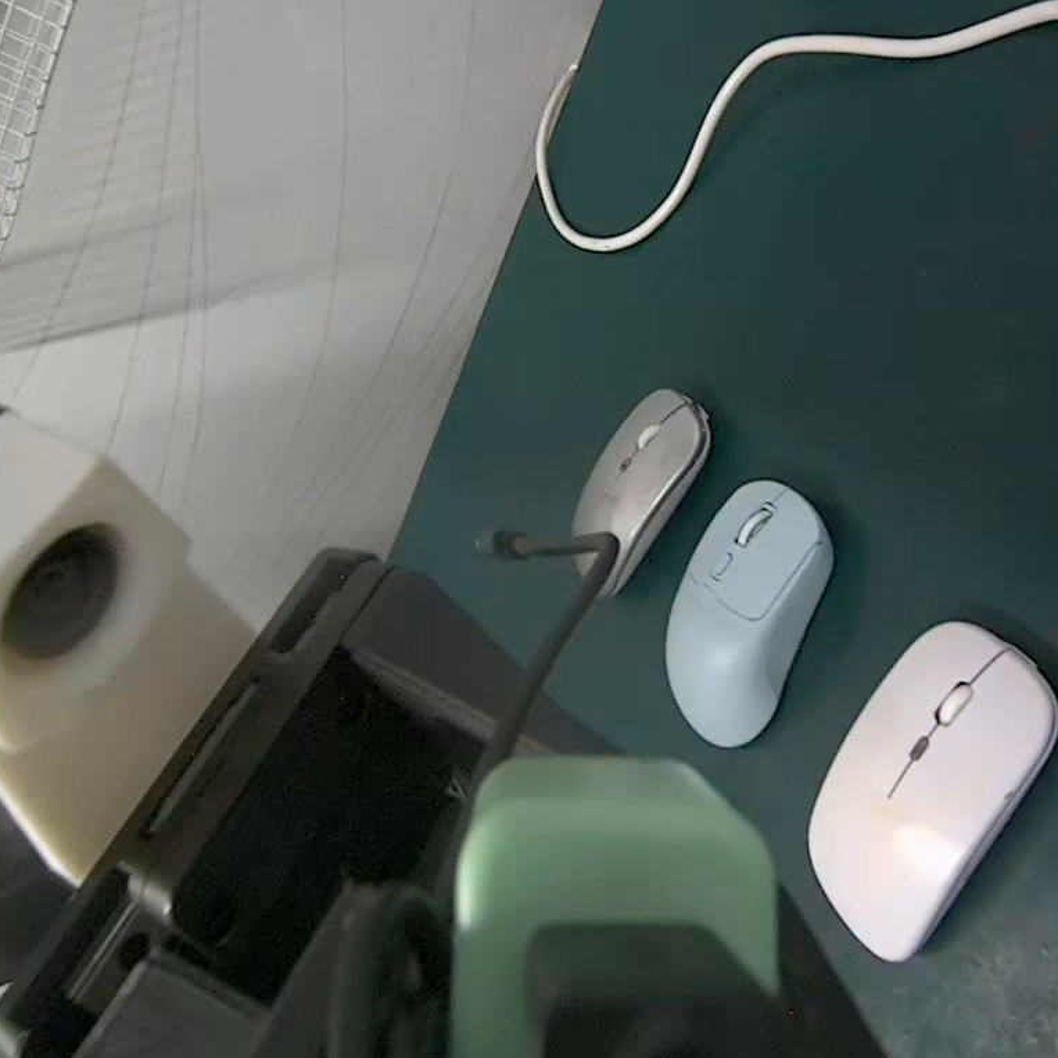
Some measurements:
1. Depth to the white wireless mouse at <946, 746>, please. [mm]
Around 316 millimetres.
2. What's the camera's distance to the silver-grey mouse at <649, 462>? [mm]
Maybe 481 millimetres.
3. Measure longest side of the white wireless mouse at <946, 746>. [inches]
Roughly 4.2 inches.
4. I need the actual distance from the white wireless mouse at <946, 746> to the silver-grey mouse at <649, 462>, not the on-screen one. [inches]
Around 7.9 inches.
